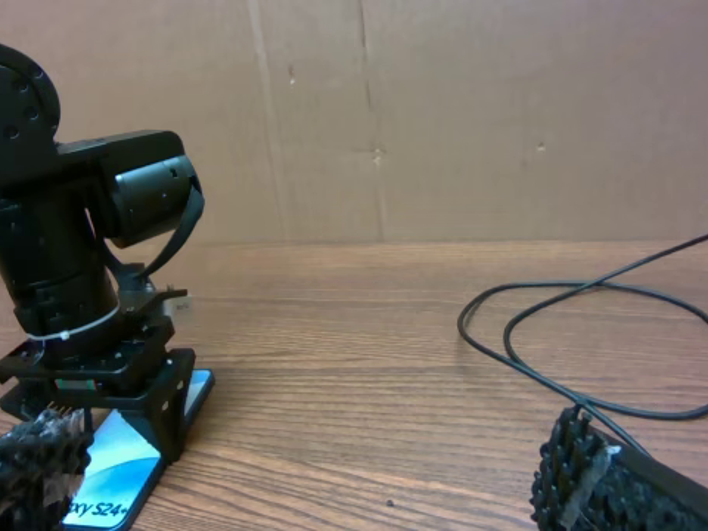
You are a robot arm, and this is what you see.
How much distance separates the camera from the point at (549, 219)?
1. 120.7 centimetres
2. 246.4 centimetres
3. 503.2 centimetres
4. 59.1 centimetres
4
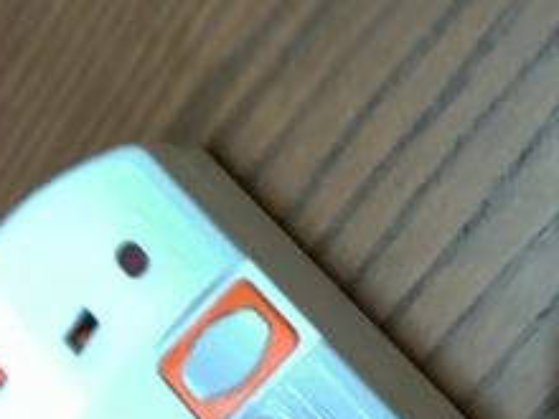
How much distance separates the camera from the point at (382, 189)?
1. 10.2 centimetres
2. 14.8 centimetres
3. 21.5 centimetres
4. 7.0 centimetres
2
